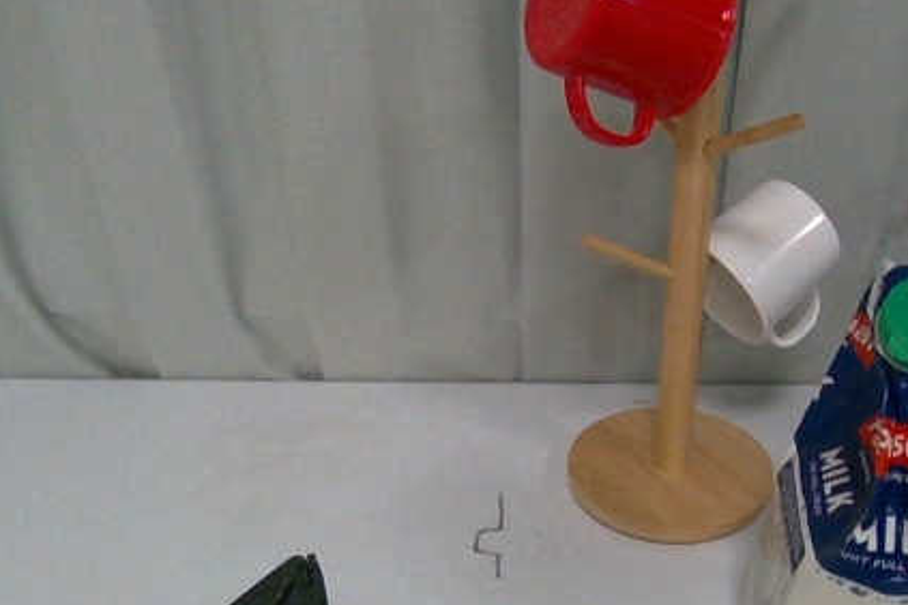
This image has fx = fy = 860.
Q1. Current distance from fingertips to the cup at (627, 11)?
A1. 11.6 in

